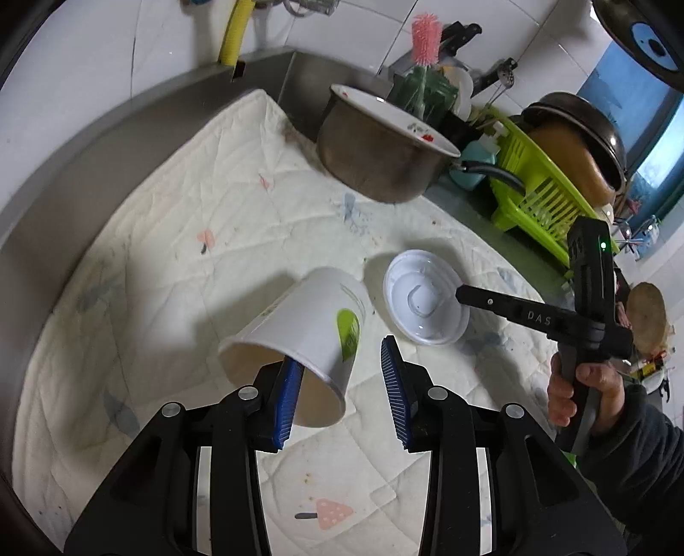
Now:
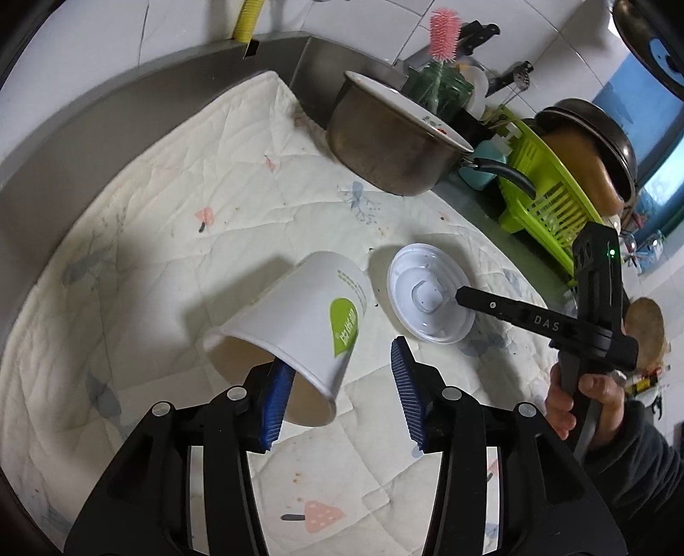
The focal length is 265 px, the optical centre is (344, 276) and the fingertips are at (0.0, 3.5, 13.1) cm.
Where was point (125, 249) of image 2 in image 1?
[133, 275]
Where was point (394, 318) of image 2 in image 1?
[391, 324]
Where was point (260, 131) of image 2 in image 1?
[253, 150]
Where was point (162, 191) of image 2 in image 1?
[164, 217]
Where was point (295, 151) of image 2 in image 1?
[287, 167]
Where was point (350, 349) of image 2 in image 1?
[353, 355]
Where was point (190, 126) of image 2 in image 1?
[185, 152]
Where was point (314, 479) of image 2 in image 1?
[323, 479]
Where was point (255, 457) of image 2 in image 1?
[268, 460]
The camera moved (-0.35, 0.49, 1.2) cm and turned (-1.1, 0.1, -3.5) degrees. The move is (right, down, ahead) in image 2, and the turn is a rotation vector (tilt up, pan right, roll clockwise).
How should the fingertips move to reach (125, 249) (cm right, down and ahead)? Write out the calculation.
Same point in image 1: (133, 275)
Lens distortion: too large to triangulate
Estimated depth ≈ 13.0 cm
Right of the camera ≈ -14.6 cm
Down from the camera ≈ -1.8 cm
Offset = (right, down, depth) - fingertips = (-14.6, -1.8, 13.0) - (0.0, 3.5, 13.1) = (-14.6, -5.3, -0.1) cm
Between the fingers? no
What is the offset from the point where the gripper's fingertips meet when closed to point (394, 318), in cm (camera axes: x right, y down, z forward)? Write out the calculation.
Same point in image 1: (391, 324)
Lens distortion: small
With the camera's turn undone = (391, 324) rotated by (1.1, -0.1, 3.5) degrees = (388, 322)
Disparity in x = 388 - 394 = -6 px, too small to triangulate
Estimated depth ≈ 21.1 cm
Right of the camera = (x - centre x) × depth / focal length = (394 - 344) × 21.1 / 265 = 4.0 cm
Down from the camera = (y - centre y) × depth / focal length = (318 - 276) × 21.1 / 265 = 3.3 cm
Offset = (right, down, depth) - fingertips = (4.0, 3.3, 21.1) - (0.0, 3.5, 13.1) = (4.0, -0.2, 8.0) cm
Between the fingers? no
